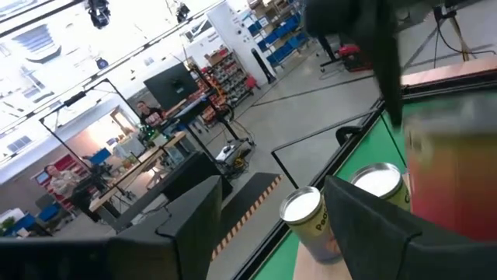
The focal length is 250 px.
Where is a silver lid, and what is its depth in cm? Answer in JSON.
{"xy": [299, 206], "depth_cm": 36.5}
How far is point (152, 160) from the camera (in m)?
2.691
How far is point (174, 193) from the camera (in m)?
2.513
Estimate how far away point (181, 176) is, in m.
2.549
